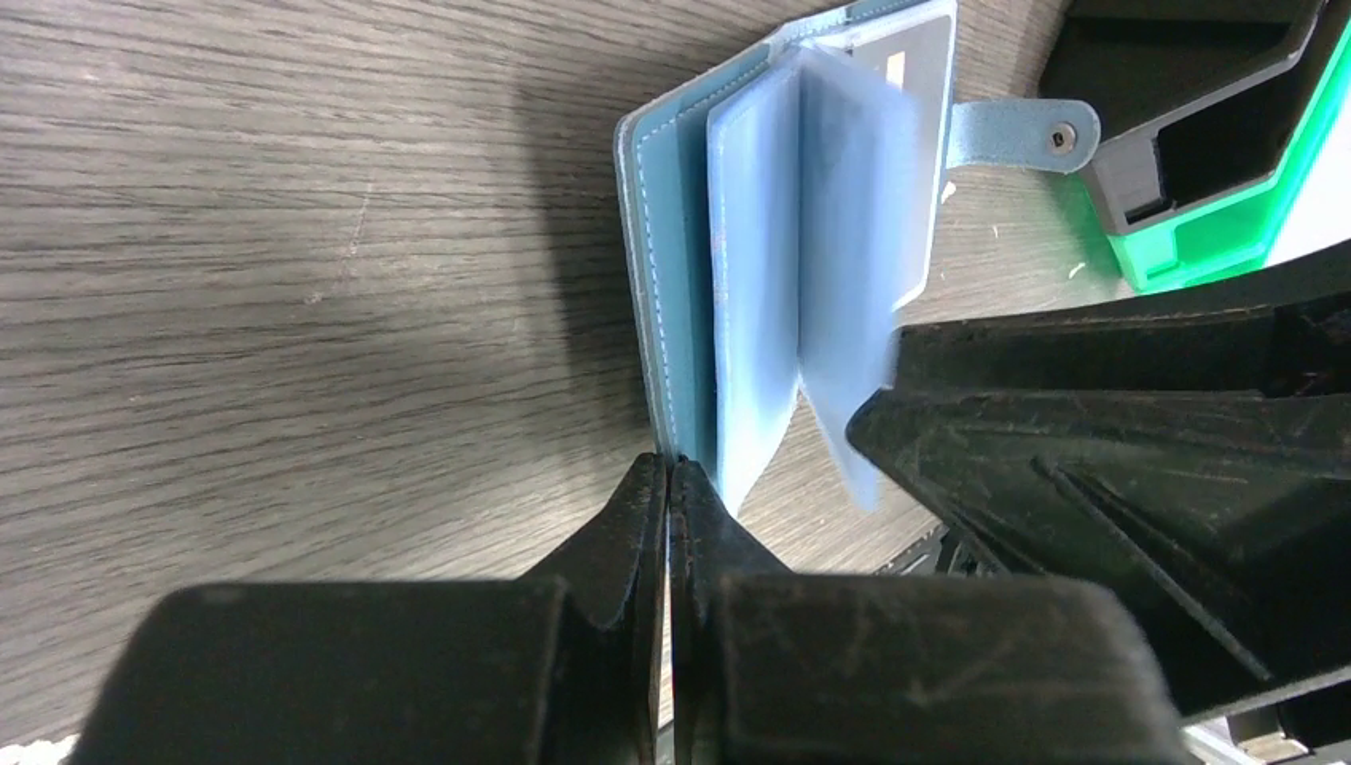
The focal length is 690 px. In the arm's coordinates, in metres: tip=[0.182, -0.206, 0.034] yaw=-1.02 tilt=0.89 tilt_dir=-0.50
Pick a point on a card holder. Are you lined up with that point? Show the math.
Card holder: at (776, 203)
Spot straight below the gripper: (595, 433)
Error right in the picture ≈ 0.029 m
Error up in the picture ≈ 0.054 m
Picture right, in the arm's axes = (cos(yaw), sin(yaw)) = (cos(-1.02), sin(-1.02)) = (0.523, -0.852)
Picture up, in the arm's axes = (-sin(yaw), cos(yaw)) = (0.852, 0.523)
Move = error right × picture right + error up × picture up = 0.029 × (0.523, -0.852) + 0.054 × (0.852, 0.523) = (0.061, 0.004) m
Target = tip + move = (0.182, -0.206) + (0.061, 0.004) = (0.243, -0.202) m
Distance to move = √(0.061² + 0.004²) = 0.061 m
Lined up (within 0.02 m)? 0.061 ≥ 0.02, so no
